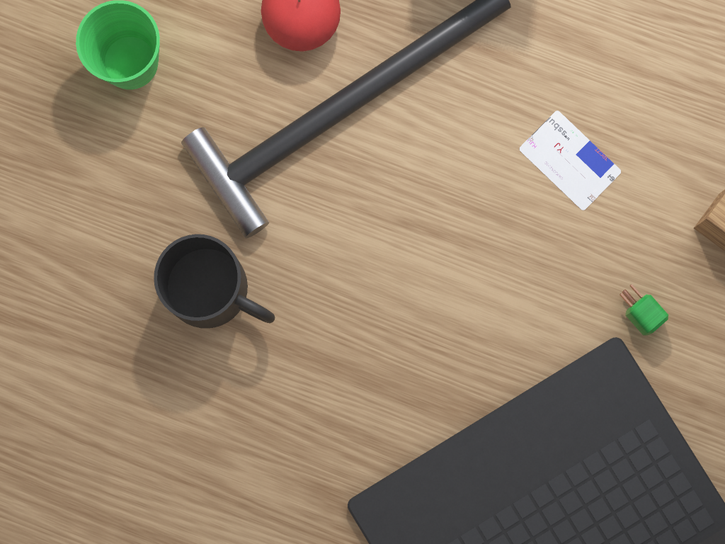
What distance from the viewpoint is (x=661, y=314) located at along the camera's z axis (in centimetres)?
147.7

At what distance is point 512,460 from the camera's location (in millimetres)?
1485

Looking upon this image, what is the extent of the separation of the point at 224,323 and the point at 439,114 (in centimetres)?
28.6

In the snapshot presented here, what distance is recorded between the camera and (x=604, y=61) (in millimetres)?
1543

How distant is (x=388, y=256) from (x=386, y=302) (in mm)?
44

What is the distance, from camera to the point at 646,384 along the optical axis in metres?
1.493

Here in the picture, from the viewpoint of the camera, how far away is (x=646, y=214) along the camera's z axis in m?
1.525

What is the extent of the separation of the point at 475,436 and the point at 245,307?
0.809 feet

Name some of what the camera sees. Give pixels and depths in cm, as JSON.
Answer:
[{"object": "hammer", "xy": [325, 115], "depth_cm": 151.1}, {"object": "mug", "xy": [204, 282], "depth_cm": 151.4}]

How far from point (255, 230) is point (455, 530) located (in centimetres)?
33.4

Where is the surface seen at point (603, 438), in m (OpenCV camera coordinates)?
(0.223, 0.155, 1.487)

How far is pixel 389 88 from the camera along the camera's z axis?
152.6cm

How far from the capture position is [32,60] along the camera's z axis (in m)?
1.544

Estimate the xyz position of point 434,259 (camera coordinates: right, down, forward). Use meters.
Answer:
(0.068, -0.012, 1.520)

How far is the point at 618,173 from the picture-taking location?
5.015 ft
